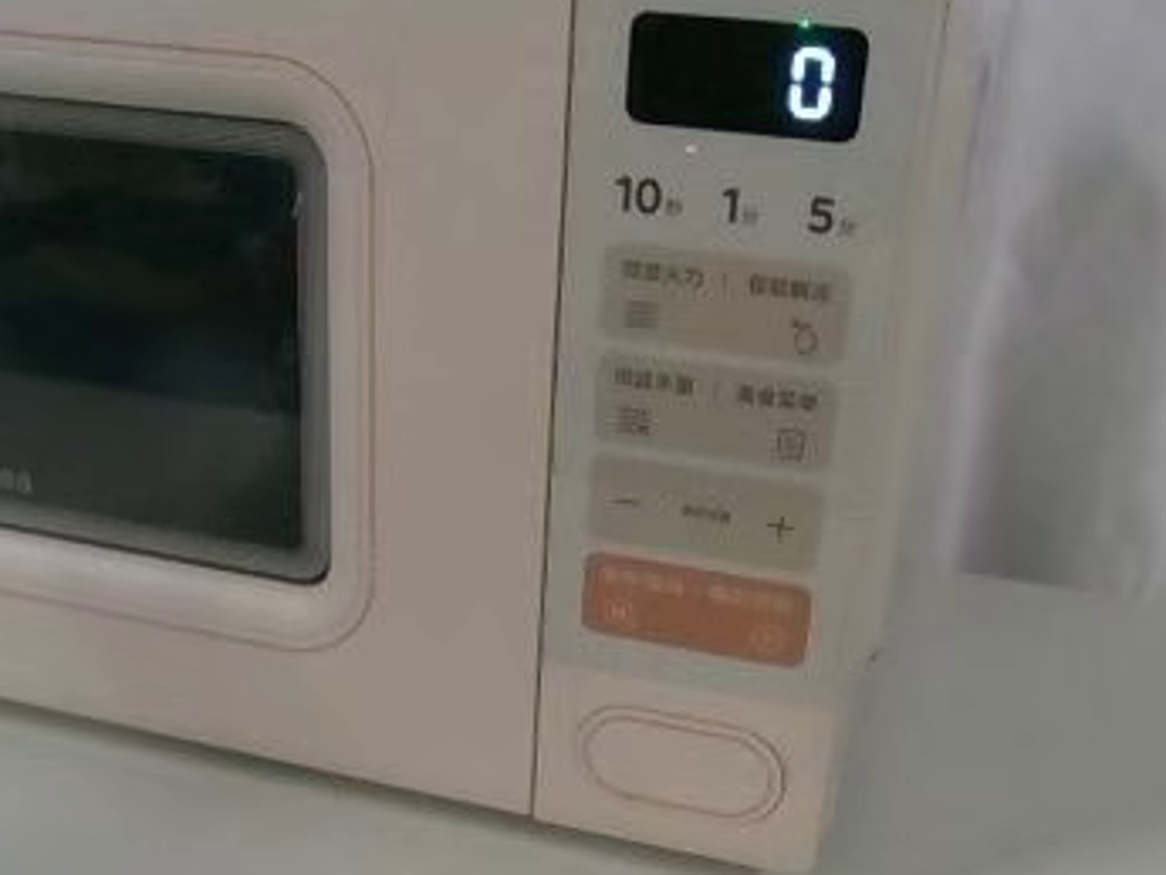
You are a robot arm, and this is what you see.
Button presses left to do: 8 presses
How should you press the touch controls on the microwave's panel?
Gently, with one closed fingertip.
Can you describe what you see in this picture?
A pale pink microwave with a dark window on its left and a control panel on its right stands on a light surface.
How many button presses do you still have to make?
I still have 8 presses left to make.
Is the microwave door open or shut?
It's shut.
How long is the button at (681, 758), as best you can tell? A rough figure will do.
6 cm.
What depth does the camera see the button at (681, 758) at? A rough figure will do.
36 cm.
